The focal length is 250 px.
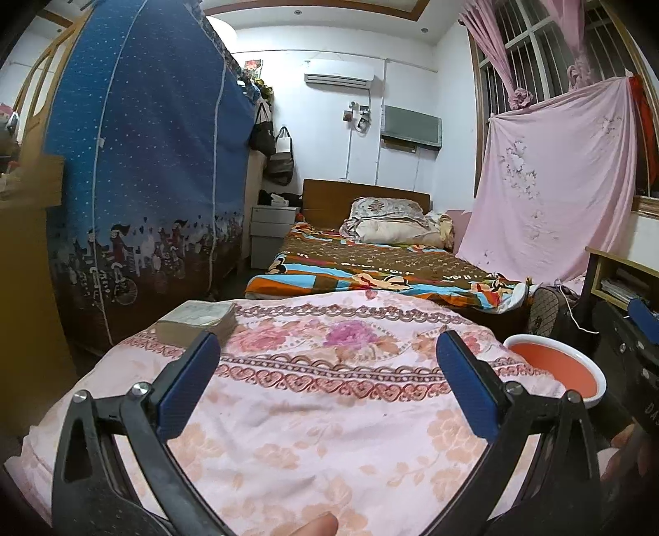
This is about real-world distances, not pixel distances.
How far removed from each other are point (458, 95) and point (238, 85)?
216.4 cm

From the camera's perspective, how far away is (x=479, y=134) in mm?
1681

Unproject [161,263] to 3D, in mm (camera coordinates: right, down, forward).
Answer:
(-631, 1, 829)

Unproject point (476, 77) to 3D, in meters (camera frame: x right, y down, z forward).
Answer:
(1.389, -1.701, 1.542)

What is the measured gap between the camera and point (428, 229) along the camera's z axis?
2215 mm

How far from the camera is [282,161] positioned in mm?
2543

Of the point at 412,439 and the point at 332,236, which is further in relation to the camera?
the point at 332,236

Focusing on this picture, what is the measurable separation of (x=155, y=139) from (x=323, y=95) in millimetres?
2389

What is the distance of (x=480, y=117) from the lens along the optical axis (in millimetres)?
1635

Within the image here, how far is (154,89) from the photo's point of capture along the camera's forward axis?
1.874 feet

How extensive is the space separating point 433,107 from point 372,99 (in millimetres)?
774

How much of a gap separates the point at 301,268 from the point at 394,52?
3127 mm

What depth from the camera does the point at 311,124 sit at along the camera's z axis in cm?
253.8

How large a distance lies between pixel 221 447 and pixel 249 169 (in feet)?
7.244

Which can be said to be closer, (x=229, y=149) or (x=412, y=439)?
(x=412, y=439)

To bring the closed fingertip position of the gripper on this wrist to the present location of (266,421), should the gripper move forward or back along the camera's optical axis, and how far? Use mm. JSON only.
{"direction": "forward", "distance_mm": 60}

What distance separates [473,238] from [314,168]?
5.870 feet

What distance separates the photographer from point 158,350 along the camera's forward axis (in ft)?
0.827

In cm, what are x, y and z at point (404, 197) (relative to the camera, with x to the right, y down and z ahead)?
(87.6, -72.4, 264.0)

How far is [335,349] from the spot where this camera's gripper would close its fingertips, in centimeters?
18.6

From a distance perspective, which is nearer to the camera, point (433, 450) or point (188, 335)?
point (433, 450)

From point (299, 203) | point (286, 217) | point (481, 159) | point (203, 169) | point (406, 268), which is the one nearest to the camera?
point (203, 169)

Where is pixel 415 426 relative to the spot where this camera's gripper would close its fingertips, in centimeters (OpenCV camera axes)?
(8.1, 11.0, 5.0)

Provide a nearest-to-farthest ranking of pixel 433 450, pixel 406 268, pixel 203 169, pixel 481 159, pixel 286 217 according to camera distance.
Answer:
1. pixel 433 450
2. pixel 203 169
3. pixel 406 268
4. pixel 481 159
5. pixel 286 217

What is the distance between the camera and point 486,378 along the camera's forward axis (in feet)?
0.220

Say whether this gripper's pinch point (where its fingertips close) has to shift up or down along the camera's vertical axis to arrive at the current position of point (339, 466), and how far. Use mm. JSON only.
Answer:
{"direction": "down", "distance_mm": 120}

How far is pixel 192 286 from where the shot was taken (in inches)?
43.21
